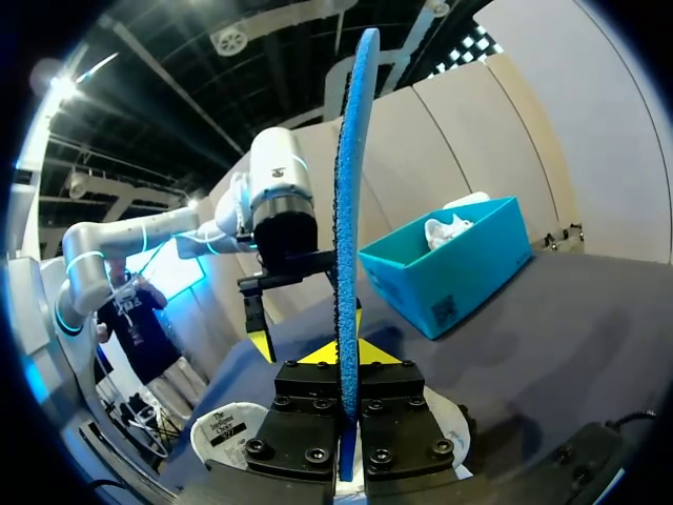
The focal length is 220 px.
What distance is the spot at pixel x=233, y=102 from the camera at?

About 333.4 cm

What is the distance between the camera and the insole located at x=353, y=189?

About 7.1 cm

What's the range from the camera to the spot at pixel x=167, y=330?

About 160.5 cm

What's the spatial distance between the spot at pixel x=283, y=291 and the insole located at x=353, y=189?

About 186.2 cm

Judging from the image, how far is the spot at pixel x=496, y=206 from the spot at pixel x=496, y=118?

About 173.7 cm

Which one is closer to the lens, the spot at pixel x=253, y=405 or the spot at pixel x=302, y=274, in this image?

The spot at pixel x=253, y=405

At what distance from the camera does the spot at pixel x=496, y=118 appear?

About 133.1 cm

